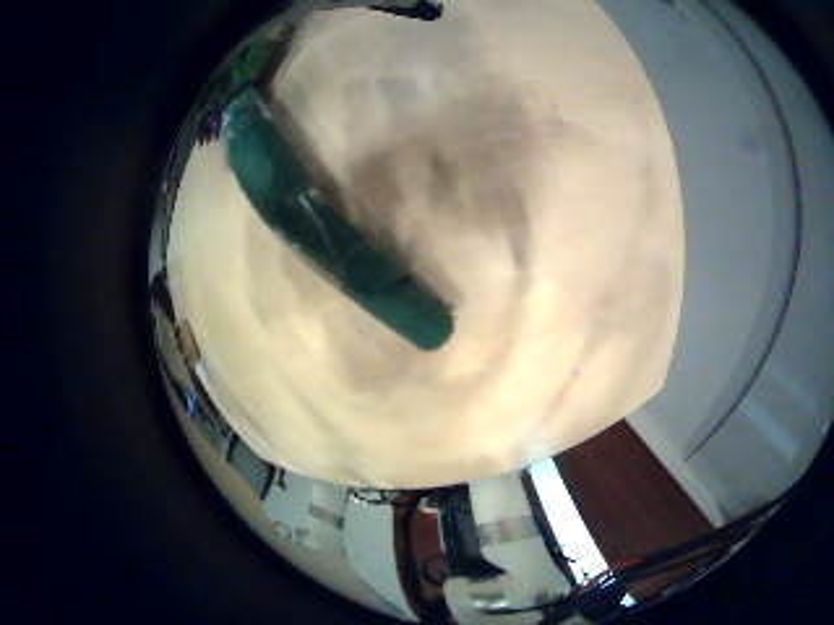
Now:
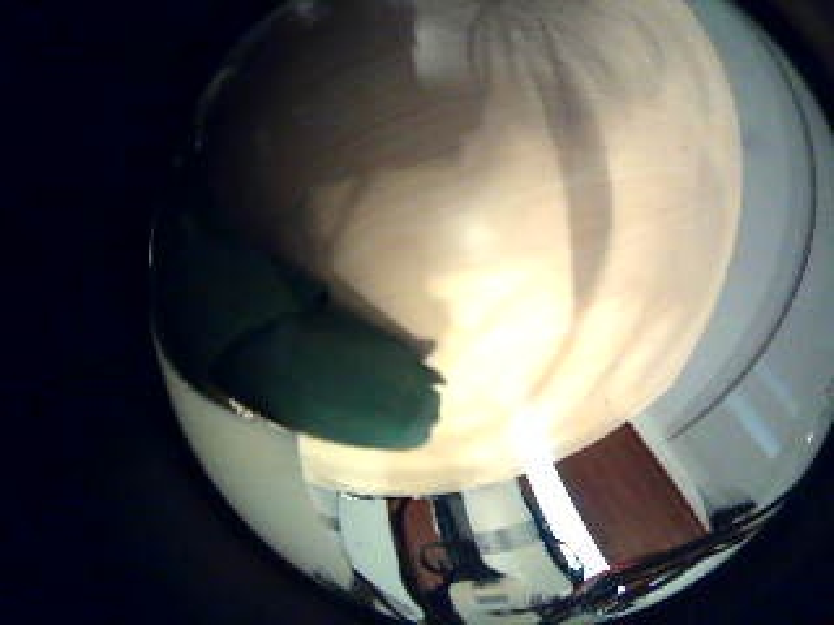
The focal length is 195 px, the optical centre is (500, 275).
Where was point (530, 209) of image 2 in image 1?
[491, 253]
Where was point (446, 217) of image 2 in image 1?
[465, 257]
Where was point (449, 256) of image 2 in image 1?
[466, 269]
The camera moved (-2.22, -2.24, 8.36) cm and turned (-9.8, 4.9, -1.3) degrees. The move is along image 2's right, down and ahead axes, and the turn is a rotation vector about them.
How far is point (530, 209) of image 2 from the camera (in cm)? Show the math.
In image 1: (491, 253)
Lens distortion: small
With the camera's turn undone = (491, 253) rotated by (9.8, -4.9, 1.3) degrees = (474, 217)
Shift in x = 474 − 530 = -56 px
Pixels from centre = 474 − 500 = -26 px
Depth = (focal length × move right − pixels from centre × move ahead) / shift = (195 × (-2.22) − (-26) × 8.36) / (-56) = (-432.9 − (-217.36)) / (-56) = -215.54 / (-56) = 3.8 cm
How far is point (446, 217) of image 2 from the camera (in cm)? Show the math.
In image 1: (465, 257)
Lens distortion: small
With the camera's turn undone = (465, 257) rotated by (9.8, -4.9, 1.3) degrees = (447, 221)
Shift in y = 221 − 217 = 4 px, too small to triangulate
Estimated depth ≈ 3.6 cm
